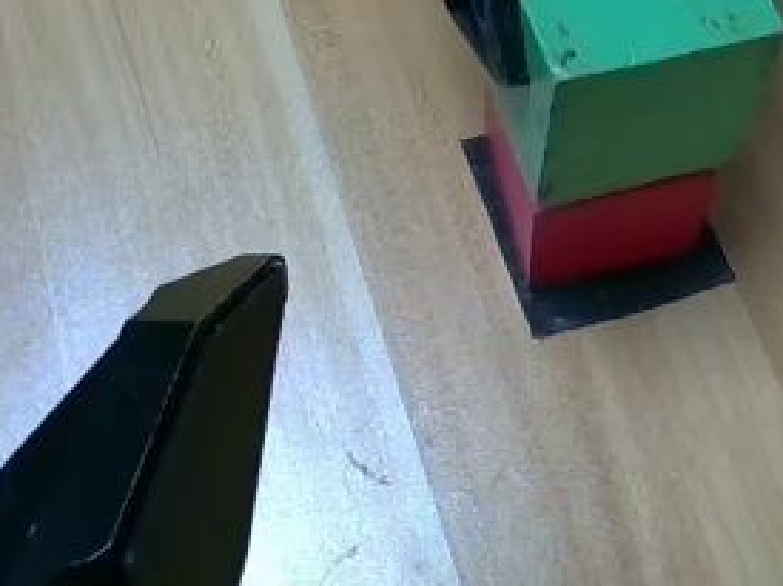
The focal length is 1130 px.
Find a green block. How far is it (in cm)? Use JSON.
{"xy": [653, 29], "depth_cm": 18.7}
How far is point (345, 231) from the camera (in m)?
0.266
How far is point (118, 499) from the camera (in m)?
0.082
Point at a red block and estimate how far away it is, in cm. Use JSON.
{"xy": [576, 243], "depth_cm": 24.3}
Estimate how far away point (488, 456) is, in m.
0.244
